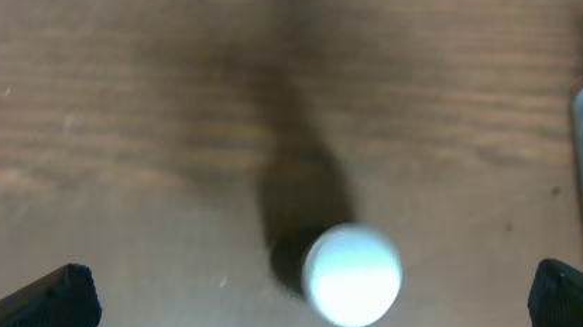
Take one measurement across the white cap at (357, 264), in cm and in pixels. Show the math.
Real span ≈ 3.4 cm
Endpoints: (329, 321), (374, 230)
Apparent span = √((374 - 329)² + (321 - 230)²) = 102 px
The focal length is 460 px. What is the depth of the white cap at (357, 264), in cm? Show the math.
Distance from the camera = focal length × real span / apparent span = 460 × 3.4 / 102 = 15.3 cm
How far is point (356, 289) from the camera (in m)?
0.150
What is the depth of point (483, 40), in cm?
29.8
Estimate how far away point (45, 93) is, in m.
0.260
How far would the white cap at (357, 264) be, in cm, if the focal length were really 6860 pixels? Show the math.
Distance from the camera = focal length × real span / apparent span = 6860 × 3.4 / 102 = 228.7 cm
